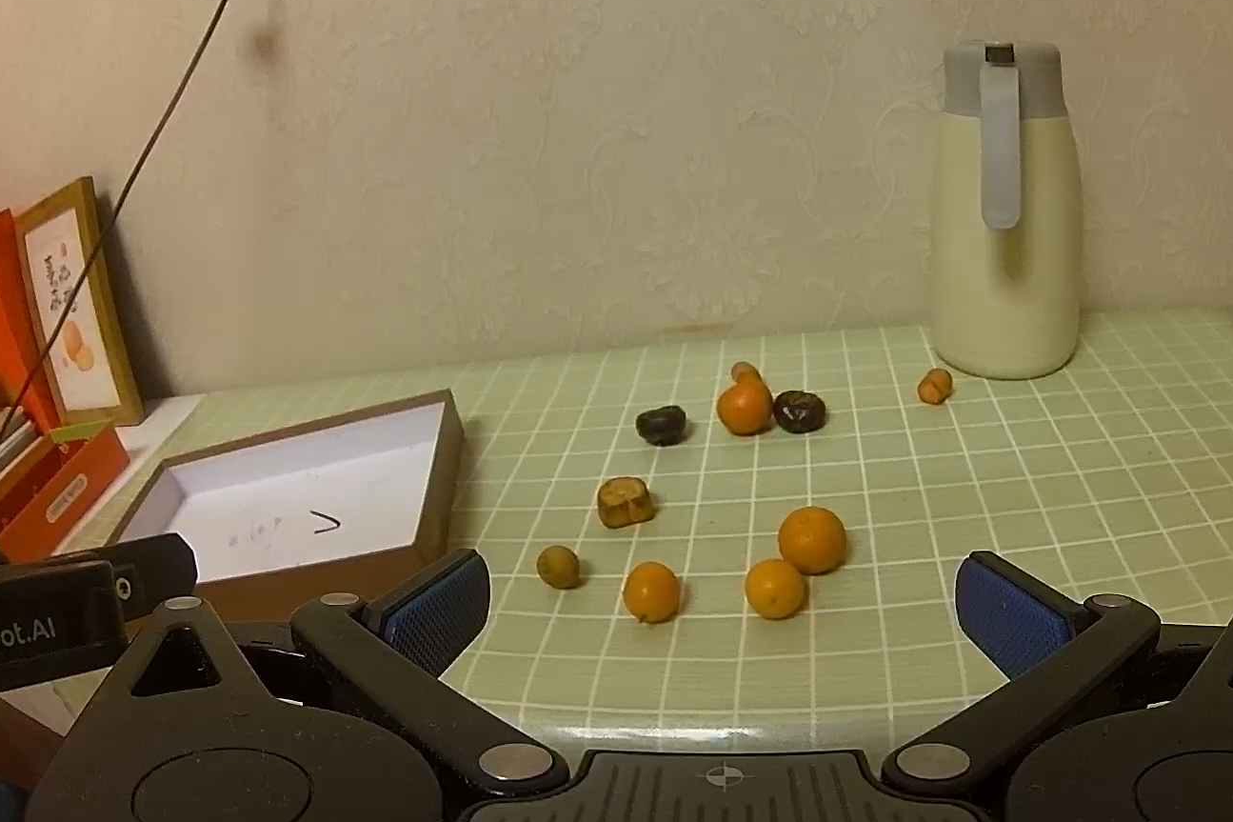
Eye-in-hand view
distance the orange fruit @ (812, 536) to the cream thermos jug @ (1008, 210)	10 inches
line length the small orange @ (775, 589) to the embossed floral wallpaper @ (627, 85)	18 inches
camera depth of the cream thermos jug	17 inches
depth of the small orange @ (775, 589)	14 inches
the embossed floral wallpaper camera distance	23 inches
